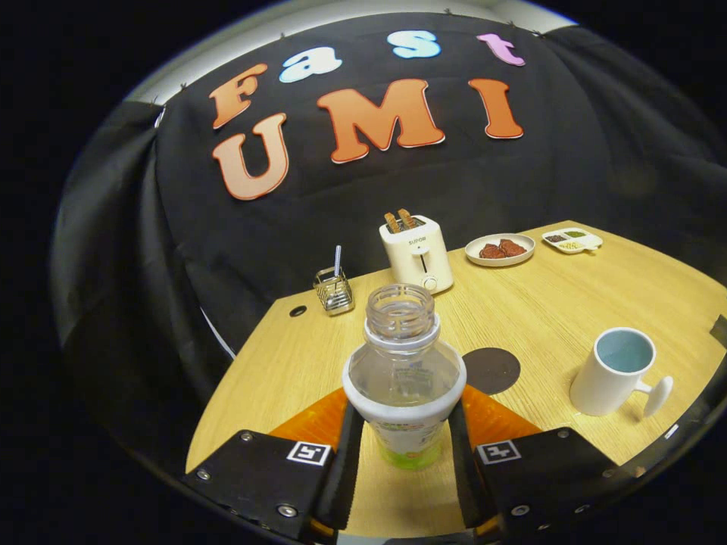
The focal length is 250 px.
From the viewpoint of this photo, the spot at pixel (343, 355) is 447 millimetres away.
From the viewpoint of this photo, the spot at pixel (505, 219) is 743 millimetres away.
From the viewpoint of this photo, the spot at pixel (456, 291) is 513 millimetres away.
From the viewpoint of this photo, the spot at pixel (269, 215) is 752 millimetres away.
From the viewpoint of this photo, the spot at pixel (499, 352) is 319 millimetres away.
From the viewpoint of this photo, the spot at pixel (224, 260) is 812 millimetres away.
